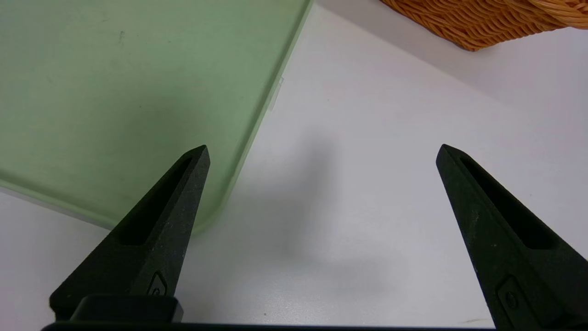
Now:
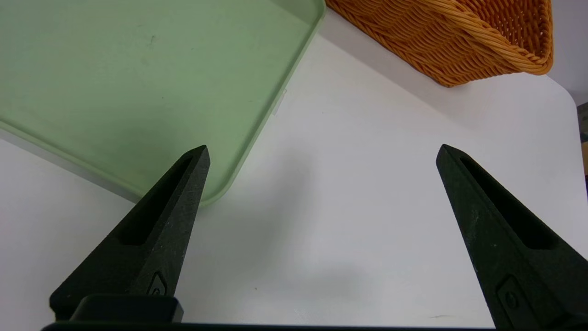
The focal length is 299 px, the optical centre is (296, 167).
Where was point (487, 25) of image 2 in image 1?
out of view
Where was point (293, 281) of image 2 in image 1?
[305, 300]
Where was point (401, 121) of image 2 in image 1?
[418, 99]
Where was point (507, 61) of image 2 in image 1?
[551, 15]
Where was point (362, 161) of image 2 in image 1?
[376, 152]
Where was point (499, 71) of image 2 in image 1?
[538, 28]
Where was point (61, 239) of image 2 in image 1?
[43, 284]
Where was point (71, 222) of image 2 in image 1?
[53, 263]
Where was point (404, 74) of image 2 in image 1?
[419, 41]
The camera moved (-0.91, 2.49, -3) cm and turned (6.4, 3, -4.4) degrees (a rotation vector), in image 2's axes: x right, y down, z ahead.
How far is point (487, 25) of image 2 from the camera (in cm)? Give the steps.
In image 1: out of view, so can't triangulate
Depth by eye ≈ 25.7 cm
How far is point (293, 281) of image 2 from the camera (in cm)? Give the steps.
In image 1: (305, 300)
Lens distortion: small
Without the rotation = (305, 300) rotated by (-6.4, -3, 4.4) degrees = (277, 342)
Parallax in y = 342 - 281 = 61 px
Pixels from centre = 342 - 167 = 175 px
Depth = (focal length · move down - pixels from centre · move ahead) / parallax = (299 · 2.49 - 175 · (-3)) / 61 = (744.51 - (-525)) / 61 = 1269.51 / 61 = 20.8 cm
